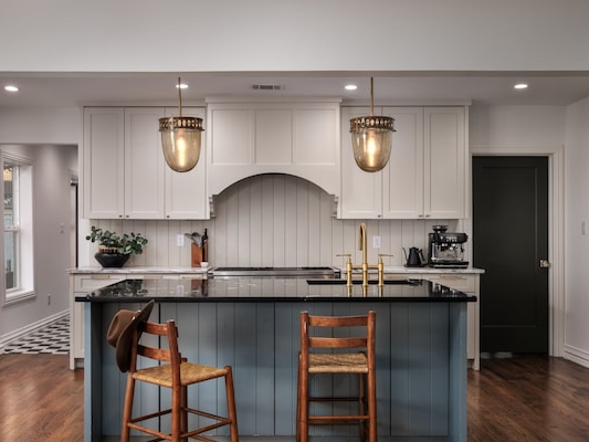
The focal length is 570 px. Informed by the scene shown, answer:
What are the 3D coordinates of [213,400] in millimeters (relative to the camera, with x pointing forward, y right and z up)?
(3341, -473, -1054)

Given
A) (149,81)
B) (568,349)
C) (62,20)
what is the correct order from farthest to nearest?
(568,349), (149,81), (62,20)

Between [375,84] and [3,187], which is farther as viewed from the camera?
[3,187]

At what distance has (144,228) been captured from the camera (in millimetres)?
5761

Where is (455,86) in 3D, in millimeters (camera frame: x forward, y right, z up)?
(4986, 1385, 1153)

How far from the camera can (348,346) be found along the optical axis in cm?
280

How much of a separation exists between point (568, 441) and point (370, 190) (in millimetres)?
2781

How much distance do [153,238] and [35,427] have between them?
8.06 feet

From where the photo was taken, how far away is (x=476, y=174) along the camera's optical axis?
5860 mm

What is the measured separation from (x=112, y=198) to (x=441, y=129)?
10.6 ft

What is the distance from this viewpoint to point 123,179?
5.48m

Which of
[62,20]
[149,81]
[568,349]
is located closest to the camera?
[62,20]

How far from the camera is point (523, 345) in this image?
229 inches

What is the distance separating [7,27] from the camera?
3234 millimetres

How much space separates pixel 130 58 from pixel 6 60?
28.0 inches

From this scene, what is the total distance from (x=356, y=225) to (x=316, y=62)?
2.77 metres

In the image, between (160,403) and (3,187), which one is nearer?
(160,403)

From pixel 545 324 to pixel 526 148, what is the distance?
1773 millimetres

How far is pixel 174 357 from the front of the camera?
263cm

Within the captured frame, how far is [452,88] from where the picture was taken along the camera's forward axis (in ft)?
16.6

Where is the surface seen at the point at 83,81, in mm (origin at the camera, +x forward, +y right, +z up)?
(4662, -1729, 1145)

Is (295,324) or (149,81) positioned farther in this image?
(149,81)

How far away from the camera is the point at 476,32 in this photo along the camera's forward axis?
10.9 ft
